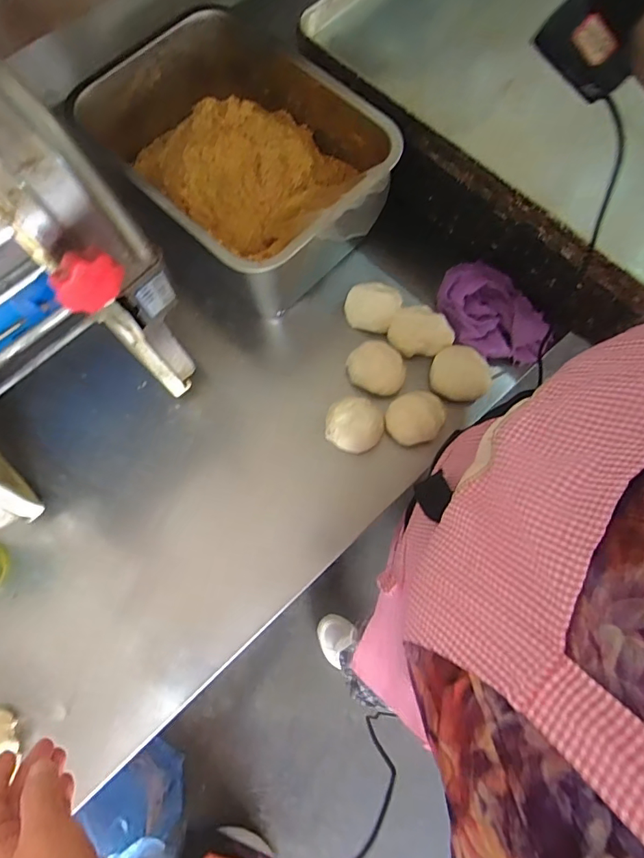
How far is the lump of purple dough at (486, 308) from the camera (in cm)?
62.8
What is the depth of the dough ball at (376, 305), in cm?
63.3
